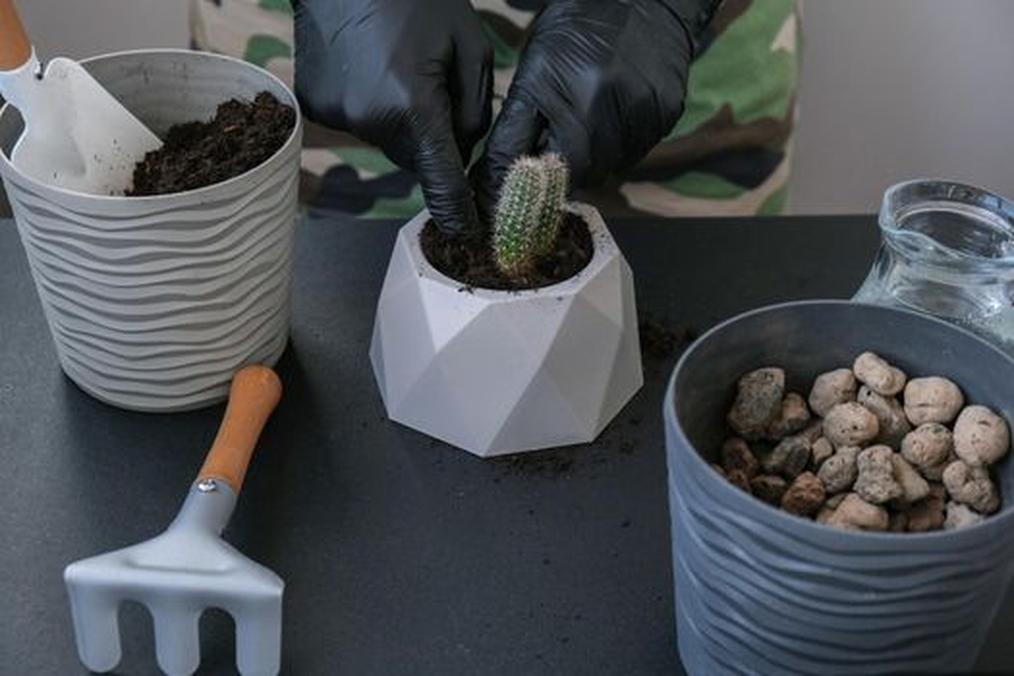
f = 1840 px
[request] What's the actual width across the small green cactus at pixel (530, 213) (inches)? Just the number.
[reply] 1.2
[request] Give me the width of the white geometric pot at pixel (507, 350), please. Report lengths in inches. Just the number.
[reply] 4.9
